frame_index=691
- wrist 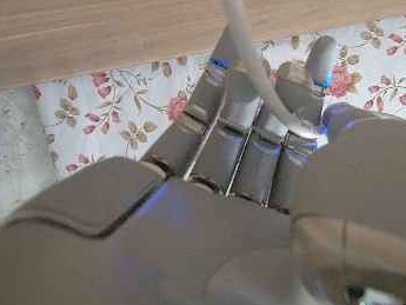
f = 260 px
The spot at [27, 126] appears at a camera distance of 59.2 cm.
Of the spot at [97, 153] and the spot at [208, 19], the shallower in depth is the spot at [208, 19].
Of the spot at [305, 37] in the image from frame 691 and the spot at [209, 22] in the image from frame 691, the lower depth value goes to the spot at [209, 22] in the image from frame 691.
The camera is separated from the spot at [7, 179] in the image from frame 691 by 58.3 cm.
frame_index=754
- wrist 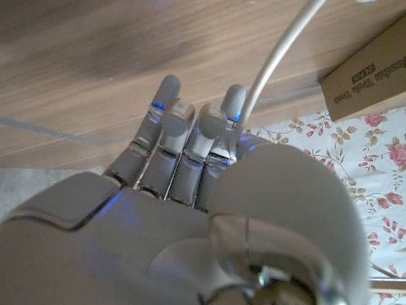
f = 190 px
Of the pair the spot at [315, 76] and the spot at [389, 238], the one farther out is the spot at [389, 238].
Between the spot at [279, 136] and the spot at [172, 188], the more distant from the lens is the spot at [279, 136].
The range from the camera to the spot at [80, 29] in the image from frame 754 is 11.7 cm.
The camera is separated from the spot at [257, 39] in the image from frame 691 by 43.9 cm.
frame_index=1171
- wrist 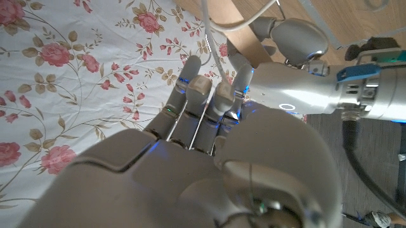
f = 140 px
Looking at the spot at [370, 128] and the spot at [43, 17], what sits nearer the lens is the spot at [43, 17].
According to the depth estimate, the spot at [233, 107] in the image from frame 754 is 12.3 cm from the camera.
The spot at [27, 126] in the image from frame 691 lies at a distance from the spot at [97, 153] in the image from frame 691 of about 14.7 cm.
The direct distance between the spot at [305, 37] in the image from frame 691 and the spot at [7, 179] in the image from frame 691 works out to 61.4 cm.
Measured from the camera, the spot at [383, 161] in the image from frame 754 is 59.6 cm away.
